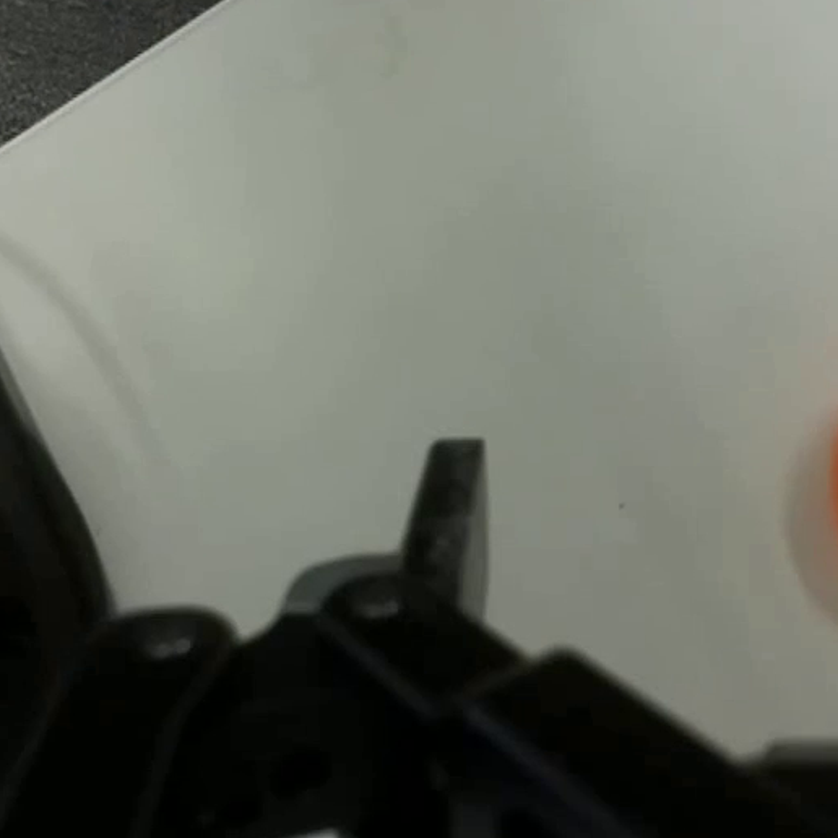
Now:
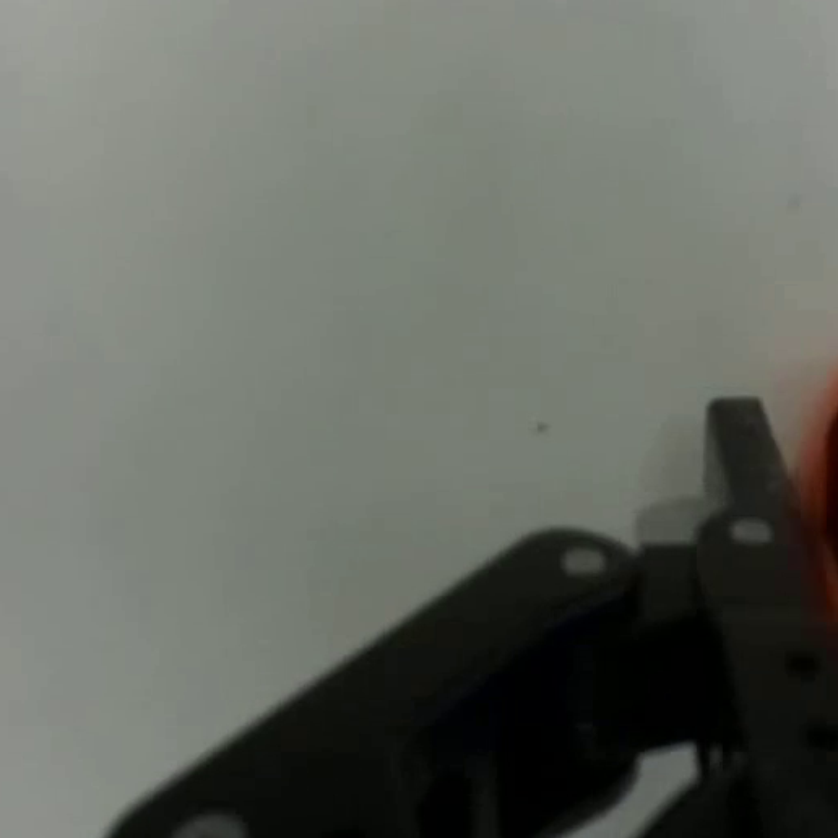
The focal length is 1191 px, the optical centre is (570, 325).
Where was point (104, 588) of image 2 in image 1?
hidden
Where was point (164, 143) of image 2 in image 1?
[333, 391]
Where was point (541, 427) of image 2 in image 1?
[621, 503]
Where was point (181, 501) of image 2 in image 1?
hidden
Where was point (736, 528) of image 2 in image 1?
on the gripper
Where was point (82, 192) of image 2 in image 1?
[291, 436]
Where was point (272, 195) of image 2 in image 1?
[409, 405]
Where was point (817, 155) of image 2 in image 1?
[743, 282]
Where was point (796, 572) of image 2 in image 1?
on the gripper
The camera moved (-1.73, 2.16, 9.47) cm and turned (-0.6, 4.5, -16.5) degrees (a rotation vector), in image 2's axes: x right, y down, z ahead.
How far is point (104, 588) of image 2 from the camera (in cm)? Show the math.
In image 1: hidden, so can't triangulate
Depth ≈ 19.3 cm
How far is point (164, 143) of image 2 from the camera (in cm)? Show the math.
In image 1: (333, 391)
Lens distortion: small
With the camera's turn undone = (333, 391) rotated by (0.6, -4.5, 16.5) degrees = (228, 295)
Shift in y = 295 − 143 = 152 px
Pixels from centre = 295 − 325 = -30 px
Depth = (focal length × move down − pixels from centre × move ahead) ÷ shift = (1191 × 2.16 − (-30) × 9.47) ÷ 152 = (2572.56 − (-284.1)) ÷ 152 = 2856.66 ÷ 152 = 18.8 cm
